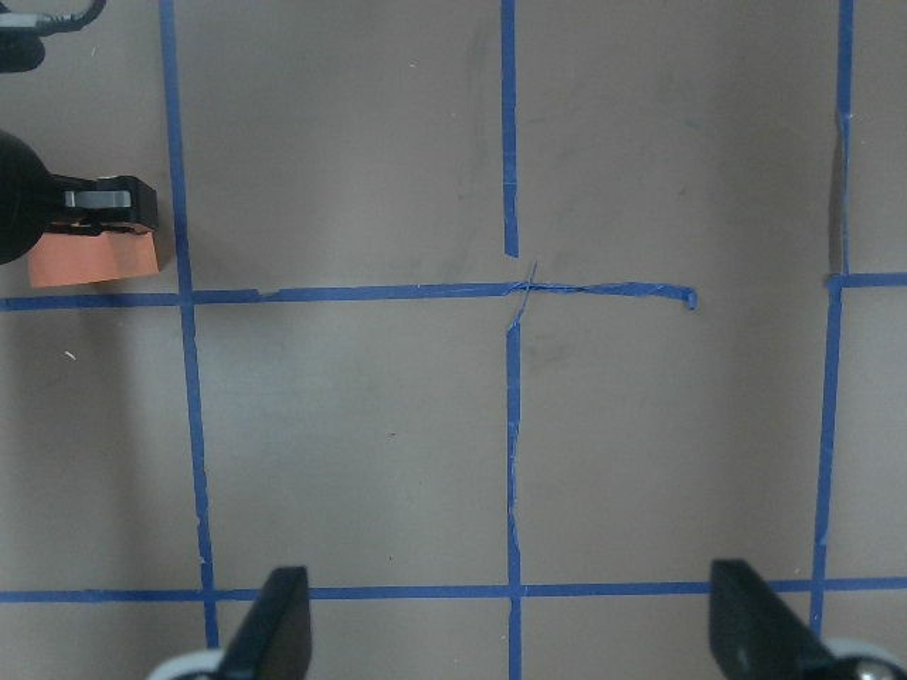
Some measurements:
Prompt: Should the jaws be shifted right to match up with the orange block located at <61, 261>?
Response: No

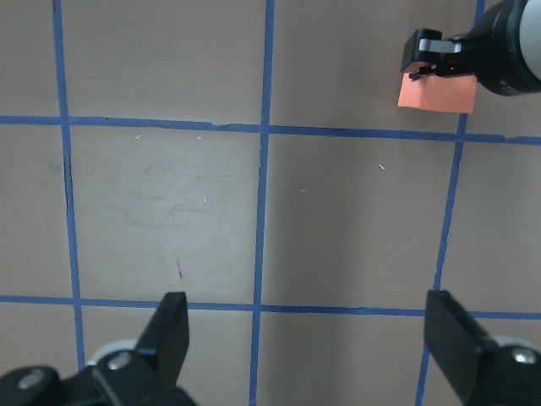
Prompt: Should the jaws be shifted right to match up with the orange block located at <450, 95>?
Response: Yes

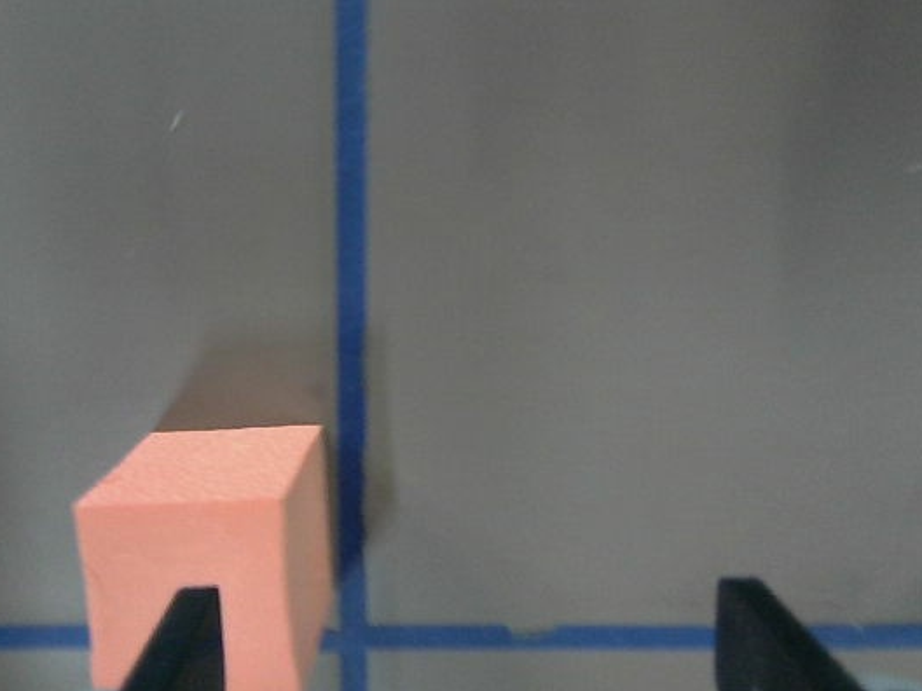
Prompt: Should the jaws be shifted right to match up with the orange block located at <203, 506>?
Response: No

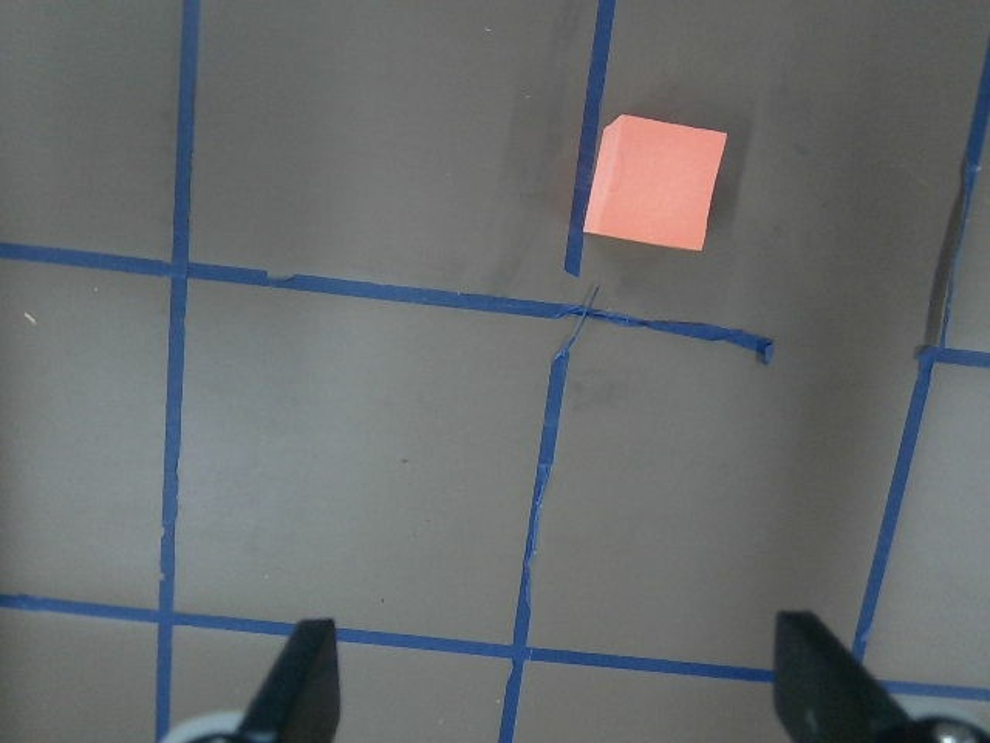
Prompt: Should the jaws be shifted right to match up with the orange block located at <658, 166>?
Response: Yes

